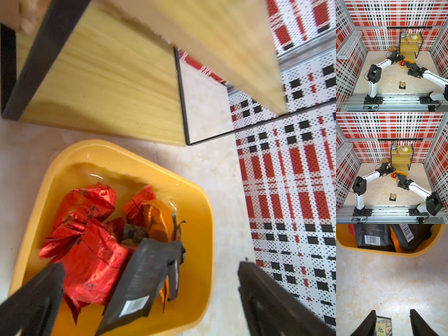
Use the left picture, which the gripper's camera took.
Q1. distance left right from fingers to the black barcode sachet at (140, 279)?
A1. left by 0.8 cm

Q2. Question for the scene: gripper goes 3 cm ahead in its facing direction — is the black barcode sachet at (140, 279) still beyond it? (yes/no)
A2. yes

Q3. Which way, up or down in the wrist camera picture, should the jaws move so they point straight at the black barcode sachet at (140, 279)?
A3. down

